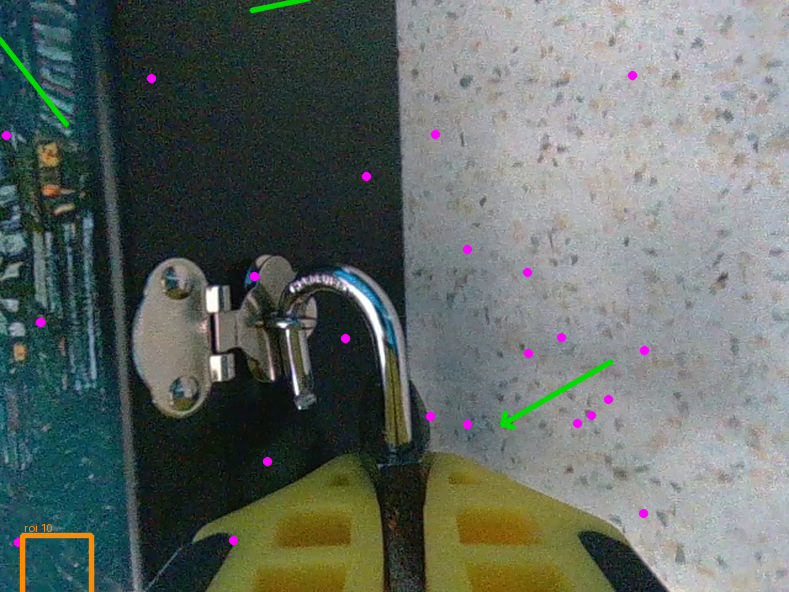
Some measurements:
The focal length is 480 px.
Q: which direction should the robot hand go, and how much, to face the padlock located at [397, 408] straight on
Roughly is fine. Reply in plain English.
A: 1 millimetre to the left and 23 millimetres up, roughly.
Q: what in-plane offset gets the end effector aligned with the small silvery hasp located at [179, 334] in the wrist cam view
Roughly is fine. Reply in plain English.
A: Shift it 34 millimetres to the left and 36 millimetres up.
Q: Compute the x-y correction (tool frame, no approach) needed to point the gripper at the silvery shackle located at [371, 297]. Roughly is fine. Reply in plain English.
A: Adjust 5 millimetres to the left and 39 millimetres up.
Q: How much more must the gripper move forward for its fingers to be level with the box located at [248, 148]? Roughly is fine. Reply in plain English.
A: Estimated 16 millimetres.
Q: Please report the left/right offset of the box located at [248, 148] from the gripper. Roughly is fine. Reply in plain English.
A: Estimate: 27 millimetres to the left.
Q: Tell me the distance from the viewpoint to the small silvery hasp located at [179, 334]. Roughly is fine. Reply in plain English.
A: I'd estimate 71 millimetres.
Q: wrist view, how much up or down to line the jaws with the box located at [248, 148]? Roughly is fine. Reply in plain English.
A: Moving 59 millimetres up aligns it.
